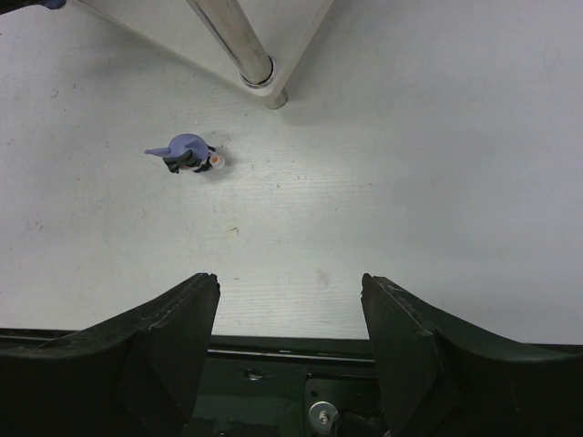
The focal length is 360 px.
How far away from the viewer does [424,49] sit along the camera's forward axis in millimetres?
326

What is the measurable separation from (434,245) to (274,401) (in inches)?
8.40

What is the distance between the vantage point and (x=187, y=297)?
109mm

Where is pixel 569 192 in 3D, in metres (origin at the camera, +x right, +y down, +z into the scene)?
(0.239, -0.021, 0.302)

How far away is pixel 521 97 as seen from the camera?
31.0 centimetres

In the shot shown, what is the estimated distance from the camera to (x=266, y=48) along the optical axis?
11.35 inches

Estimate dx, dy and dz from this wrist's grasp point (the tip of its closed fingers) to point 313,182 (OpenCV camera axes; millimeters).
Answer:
(26, -52, 194)

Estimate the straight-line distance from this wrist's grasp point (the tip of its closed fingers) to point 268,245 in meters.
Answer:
0.20

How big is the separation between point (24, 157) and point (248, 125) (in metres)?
0.27

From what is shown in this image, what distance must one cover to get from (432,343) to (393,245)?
0.850 ft

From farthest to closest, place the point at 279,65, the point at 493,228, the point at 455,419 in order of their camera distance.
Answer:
the point at 493,228, the point at 279,65, the point at 455,419

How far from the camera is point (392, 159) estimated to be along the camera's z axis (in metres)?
0.33

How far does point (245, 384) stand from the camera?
0.35 m

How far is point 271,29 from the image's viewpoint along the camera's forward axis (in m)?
0.29

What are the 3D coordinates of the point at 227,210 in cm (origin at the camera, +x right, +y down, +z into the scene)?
(-6.2, -0.7, 35.9)

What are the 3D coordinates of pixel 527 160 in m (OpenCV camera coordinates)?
(0.207, -0.049, 0.308)

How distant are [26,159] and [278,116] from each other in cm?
29.7

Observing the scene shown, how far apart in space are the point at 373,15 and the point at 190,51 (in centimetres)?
17.3

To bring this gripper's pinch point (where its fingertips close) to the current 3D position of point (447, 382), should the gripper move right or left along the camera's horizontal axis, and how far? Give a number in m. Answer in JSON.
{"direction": "right", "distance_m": 0.034}

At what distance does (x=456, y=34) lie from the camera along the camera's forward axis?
321mm

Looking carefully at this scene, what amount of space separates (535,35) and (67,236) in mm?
501

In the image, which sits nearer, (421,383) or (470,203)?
(421,383)

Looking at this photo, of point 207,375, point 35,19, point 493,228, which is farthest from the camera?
point 35,19

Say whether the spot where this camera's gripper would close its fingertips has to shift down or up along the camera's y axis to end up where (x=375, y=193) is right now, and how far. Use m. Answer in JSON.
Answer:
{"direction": "up", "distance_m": 0.041}

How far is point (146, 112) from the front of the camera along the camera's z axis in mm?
379
